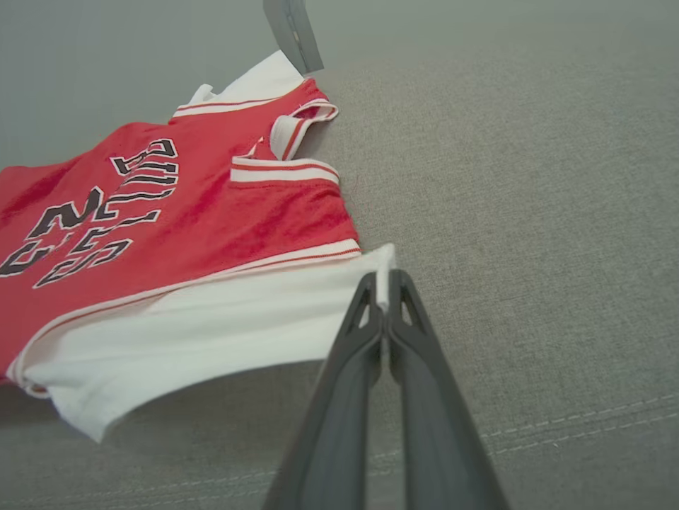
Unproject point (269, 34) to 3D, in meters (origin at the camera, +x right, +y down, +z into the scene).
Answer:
(-0.139, -0.442, 0.705)

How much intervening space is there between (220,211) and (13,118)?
91.7 centimetres

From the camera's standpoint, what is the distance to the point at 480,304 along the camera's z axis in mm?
170

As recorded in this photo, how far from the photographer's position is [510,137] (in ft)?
0.770

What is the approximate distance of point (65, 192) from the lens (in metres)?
0.346

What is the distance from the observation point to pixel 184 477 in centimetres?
16.9

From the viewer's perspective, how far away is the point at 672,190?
0.173m

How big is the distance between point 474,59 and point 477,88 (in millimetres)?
67

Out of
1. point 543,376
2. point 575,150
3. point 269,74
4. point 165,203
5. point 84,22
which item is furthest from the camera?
point 84,22

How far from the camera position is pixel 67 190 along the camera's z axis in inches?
13.58

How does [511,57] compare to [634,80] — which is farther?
[511,57]

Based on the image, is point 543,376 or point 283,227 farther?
point 283,227

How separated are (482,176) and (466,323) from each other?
10.2cm

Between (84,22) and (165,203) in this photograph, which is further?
(84,22)

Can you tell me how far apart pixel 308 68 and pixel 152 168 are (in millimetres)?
559

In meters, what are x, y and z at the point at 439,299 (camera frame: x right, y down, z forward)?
(0.052, 0.023, 0.177)

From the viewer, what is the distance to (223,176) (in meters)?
0.266

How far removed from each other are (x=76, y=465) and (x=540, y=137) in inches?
13.28

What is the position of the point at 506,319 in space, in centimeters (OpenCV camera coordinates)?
(8.0, 3.1, 16.2)

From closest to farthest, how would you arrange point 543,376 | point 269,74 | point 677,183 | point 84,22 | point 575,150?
point 543,376 < point 677,183 < point 575,150 < point 269,74 < point 84,22

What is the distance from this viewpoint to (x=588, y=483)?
126mm

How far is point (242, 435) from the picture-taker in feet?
0.559

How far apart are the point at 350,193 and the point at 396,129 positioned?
0.078 m
